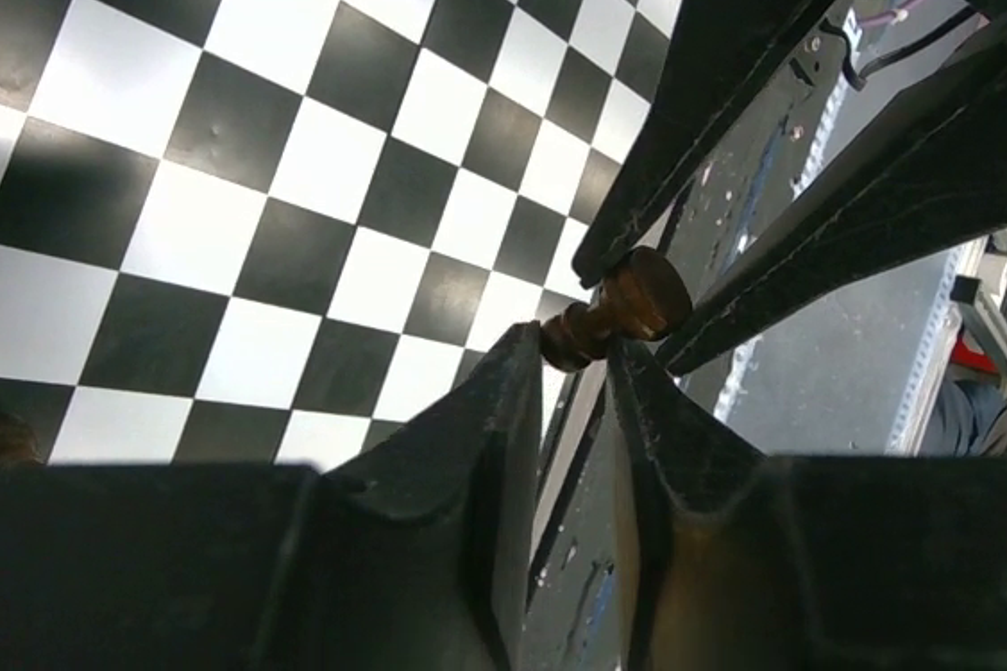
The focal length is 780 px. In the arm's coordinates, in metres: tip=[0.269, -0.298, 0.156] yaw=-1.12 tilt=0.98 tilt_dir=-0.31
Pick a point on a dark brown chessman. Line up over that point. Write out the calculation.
Dark brown chessman: at (643, 305)
Where the gripper would land: (271, 240)
Error right in the picture ≈ -0.009 m, ignoring height (the point only appears right of the landing spot because of the viewpoint)
Error up in the picture ≈ 0.014 m, ignoring height (the point only appears below the landing spot because of the viewpoint)
Picture right, in the arm's axes = (cos(yaw), sin(yaw)) = (cos(-1.12), sin(-1.12)) = (0.436, -0.900)
Picture up, in the arm's axes = (-sin(yaw), cos(yaw)) = (0.900, 0.436)
Move = error right × picture right + error up × picture up = -0.009 × (0.436, -0.900) + 0.014 × (0.900, 0.436) = (0.009, 0.014) m
Target = tip + move = (0.269, -0.298) + (0.009, 0.014) = (0.278, -0.284) m
Distance to move = √(0.009² + 0.014²) = 0.017 m
Lined up already (within 0.02 m)? 0.017 < 0.02, so yes
